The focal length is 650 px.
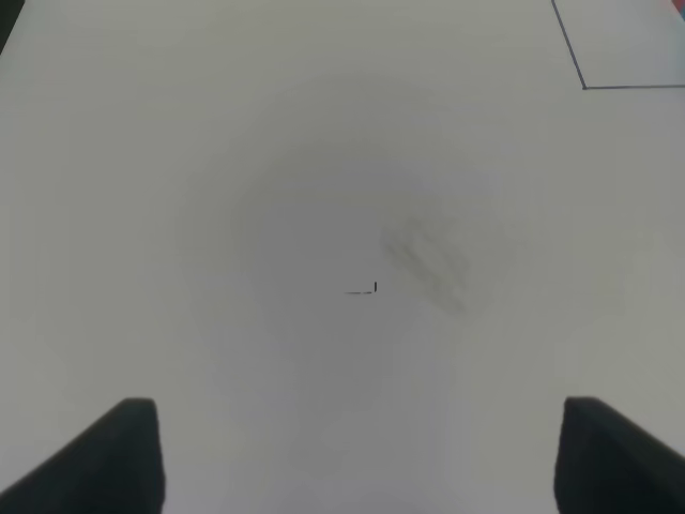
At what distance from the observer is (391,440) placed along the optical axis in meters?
0.34

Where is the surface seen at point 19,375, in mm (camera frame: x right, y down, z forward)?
(-177, 67, 362)

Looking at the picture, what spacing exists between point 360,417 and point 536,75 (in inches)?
11.75

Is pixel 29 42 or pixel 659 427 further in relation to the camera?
pixel 29 42

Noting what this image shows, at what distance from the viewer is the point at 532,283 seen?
1.279 ft

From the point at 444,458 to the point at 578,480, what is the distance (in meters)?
0.23

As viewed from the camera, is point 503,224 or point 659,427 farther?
point 503,224

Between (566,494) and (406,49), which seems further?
(406,49)

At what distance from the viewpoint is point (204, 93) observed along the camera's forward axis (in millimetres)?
489

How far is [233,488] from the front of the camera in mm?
326

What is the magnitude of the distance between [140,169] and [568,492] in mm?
388

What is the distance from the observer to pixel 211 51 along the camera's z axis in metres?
0.52

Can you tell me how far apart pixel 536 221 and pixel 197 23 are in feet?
1.05

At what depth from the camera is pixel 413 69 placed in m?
0.50

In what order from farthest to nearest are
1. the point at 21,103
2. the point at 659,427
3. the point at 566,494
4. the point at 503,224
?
1. the point at 21,103
2. the point at 503,224
3. the point at 659,427
4. the point at 566,494

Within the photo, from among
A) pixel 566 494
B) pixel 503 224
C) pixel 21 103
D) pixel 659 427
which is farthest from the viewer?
pixel 21 103

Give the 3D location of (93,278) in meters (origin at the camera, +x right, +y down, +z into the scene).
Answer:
(-0.150, 0.016, 0.398)

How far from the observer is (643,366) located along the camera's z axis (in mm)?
358

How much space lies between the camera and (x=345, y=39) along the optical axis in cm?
52.2

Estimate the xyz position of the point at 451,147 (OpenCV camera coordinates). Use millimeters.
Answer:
(77, -74, 454)

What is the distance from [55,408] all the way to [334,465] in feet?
0.50

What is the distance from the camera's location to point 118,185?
1.441ft

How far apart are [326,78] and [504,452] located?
0.985ft
